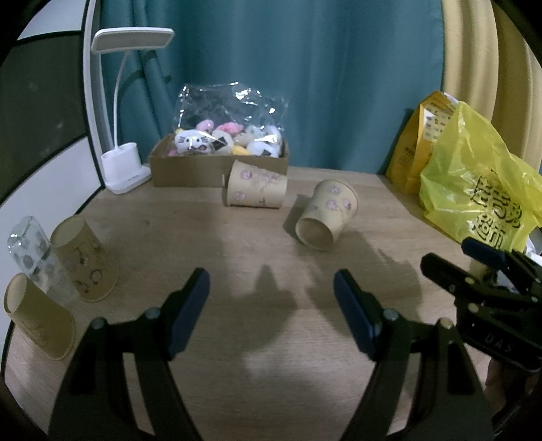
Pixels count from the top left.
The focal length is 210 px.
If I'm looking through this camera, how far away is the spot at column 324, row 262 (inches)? Approx. 9.8 in.
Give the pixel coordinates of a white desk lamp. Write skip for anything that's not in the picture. column 125, row 169
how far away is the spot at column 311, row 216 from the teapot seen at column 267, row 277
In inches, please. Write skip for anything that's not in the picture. skip
